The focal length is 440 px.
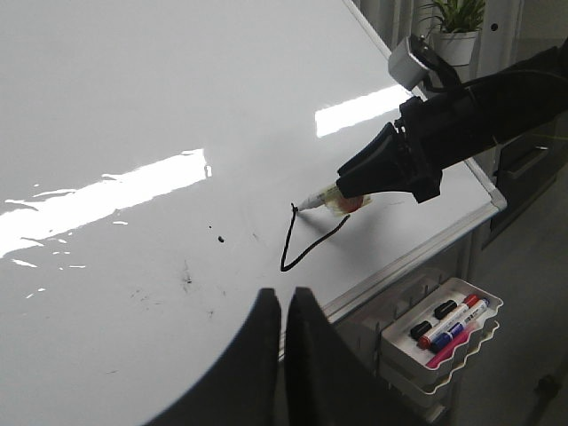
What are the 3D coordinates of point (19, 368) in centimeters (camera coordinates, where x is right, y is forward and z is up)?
(-18.3, 30.3, -11.9)

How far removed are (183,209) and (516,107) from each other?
29.5 cm

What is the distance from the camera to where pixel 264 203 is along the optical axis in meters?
0.458

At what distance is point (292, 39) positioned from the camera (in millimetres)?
608

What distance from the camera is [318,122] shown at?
554 millimetres

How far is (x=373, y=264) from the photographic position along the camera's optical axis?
0.484 metres

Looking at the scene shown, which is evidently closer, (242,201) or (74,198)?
(74,198)

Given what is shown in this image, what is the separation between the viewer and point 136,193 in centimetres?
40.3

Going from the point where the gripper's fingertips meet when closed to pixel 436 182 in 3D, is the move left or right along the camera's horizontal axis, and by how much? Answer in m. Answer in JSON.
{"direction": "right", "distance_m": 0.121}

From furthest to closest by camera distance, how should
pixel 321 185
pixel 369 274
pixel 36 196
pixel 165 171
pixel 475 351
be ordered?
pixel 475 351, pixel 321 185, pixel 369 274, pixel 165 171, pixel 36 196

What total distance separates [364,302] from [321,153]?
18.3 centimetres

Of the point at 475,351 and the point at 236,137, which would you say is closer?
the point at 236,137

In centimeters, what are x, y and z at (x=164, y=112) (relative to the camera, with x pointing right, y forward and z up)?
(-12.5, 45.8, 8.7)

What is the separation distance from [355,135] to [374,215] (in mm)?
116

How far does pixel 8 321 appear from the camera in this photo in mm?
314

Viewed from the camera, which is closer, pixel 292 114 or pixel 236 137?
pixel 236 137

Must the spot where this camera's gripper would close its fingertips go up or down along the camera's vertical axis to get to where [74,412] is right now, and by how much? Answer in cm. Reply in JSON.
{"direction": "down", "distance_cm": 11.7}

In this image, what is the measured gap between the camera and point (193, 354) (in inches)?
14.06

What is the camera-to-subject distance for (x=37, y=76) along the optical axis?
413mm

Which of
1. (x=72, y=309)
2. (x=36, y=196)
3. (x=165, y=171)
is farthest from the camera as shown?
(x=165, y=171)

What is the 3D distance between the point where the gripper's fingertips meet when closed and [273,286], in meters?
0.306

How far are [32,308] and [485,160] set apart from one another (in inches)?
26.35

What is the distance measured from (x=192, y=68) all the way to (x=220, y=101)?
0.050 m

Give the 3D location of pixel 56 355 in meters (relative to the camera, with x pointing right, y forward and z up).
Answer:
(-0.164, 0.317, -0.115)

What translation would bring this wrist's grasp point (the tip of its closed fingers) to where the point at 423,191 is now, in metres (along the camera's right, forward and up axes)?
(0.112, 0.237, 0.036)

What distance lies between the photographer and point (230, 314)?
385 mm
